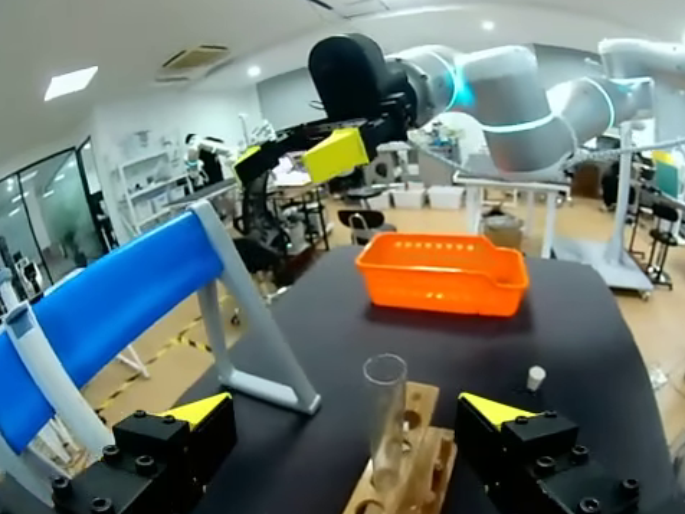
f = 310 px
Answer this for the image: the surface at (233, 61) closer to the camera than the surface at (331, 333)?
No.

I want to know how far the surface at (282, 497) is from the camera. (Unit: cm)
It's 24.2 cm away.

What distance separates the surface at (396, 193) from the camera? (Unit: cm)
Close to 367.3 cm.

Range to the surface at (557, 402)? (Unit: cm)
It's about 28.2 cm away.

